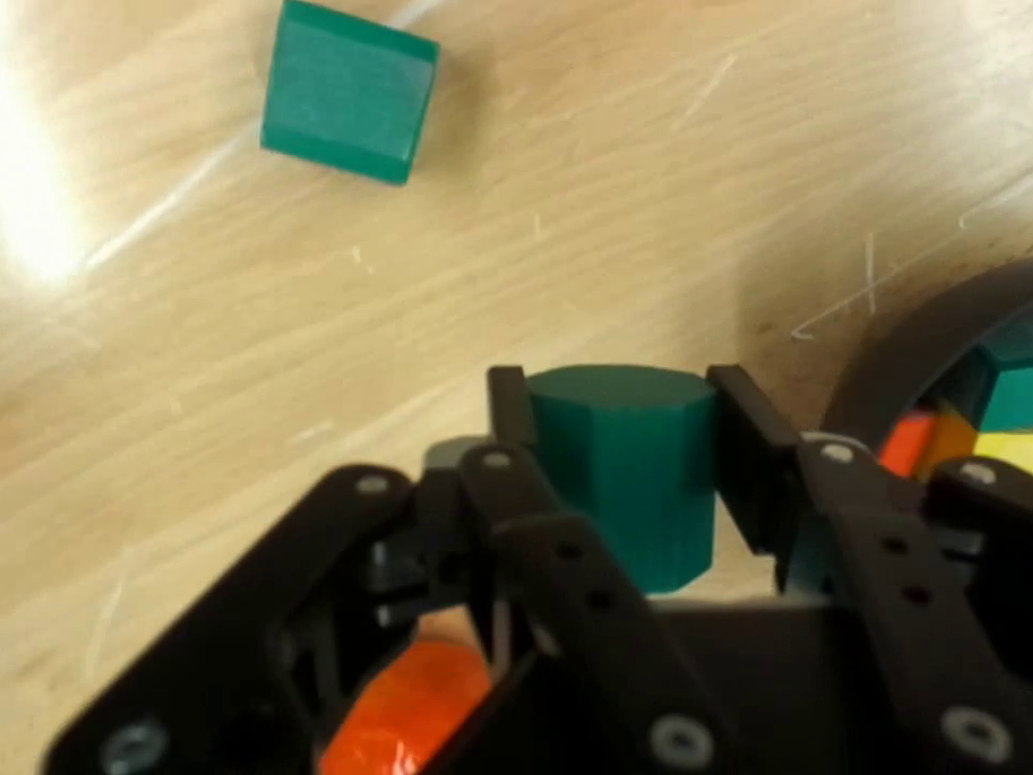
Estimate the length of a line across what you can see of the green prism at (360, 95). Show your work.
Actual size ≈ 3.8 cm
Opposite edges: (270, 71), (424, 113)
Size in the image = √((424 − 270)² + (113 − 71)²) = 160 px
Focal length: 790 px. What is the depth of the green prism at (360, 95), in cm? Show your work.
Depth = focal length × actual size / size in the image = 790 × 3.8 / 160 = 18.8 cm
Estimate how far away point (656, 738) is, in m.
0.067
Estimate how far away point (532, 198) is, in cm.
24.2
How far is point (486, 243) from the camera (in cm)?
24.7
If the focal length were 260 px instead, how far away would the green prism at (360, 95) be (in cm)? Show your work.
Depth = focal length × actual size / size in the image = 260 × 3.8 / 160 = 6.2 cm
